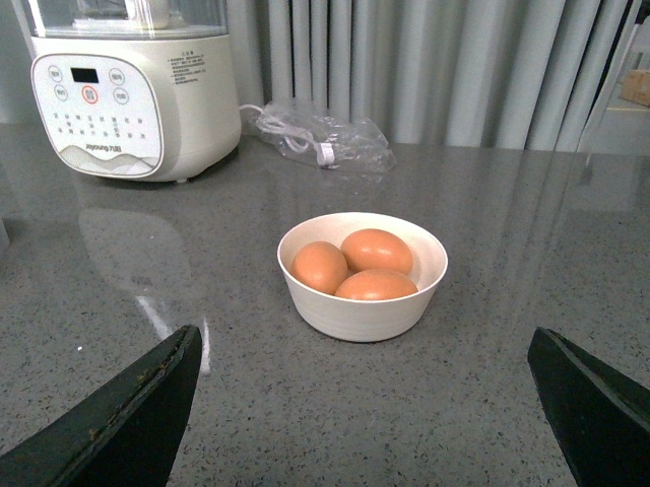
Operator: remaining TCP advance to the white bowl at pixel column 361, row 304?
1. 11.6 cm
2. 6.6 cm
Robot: 1
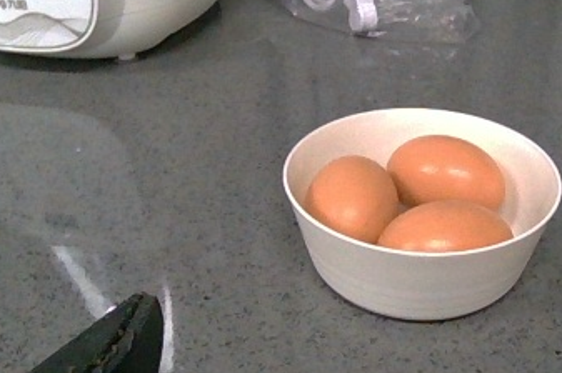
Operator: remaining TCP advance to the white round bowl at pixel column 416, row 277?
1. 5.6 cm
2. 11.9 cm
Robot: 2
